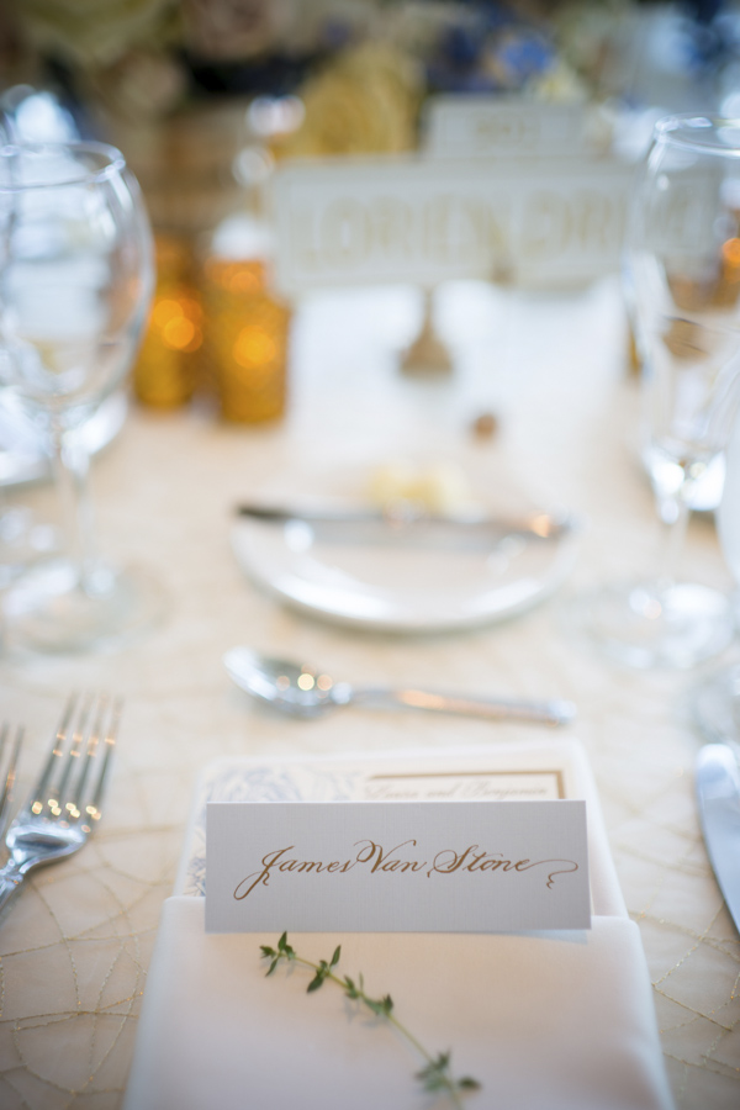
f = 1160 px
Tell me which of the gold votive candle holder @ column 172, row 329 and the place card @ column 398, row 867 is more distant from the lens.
The gold votive candle holder.
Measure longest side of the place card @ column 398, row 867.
99 mm.
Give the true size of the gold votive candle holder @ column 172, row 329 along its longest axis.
84 mm.
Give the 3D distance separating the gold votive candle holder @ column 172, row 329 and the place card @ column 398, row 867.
340 mm.
